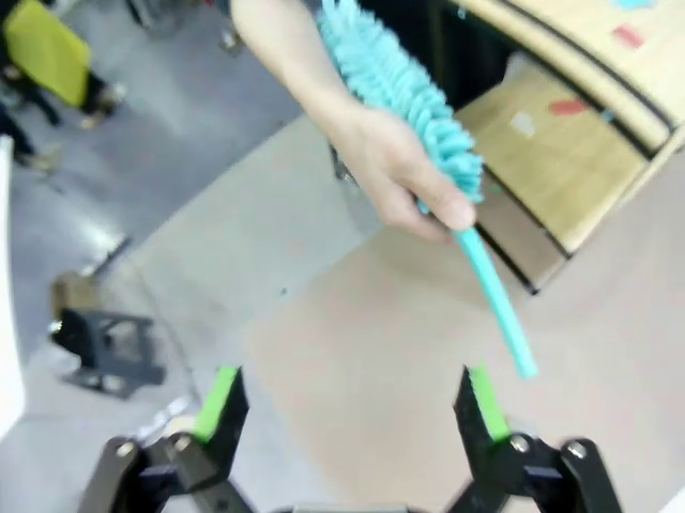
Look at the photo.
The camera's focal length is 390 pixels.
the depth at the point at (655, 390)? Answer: approx. 38.9 centimetres
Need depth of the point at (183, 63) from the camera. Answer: approx. 224.2 centimetres
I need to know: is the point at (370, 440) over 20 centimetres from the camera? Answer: yep
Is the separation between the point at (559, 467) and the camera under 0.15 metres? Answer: yep
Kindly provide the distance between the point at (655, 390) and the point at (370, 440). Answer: approx. 40.0 centimetres
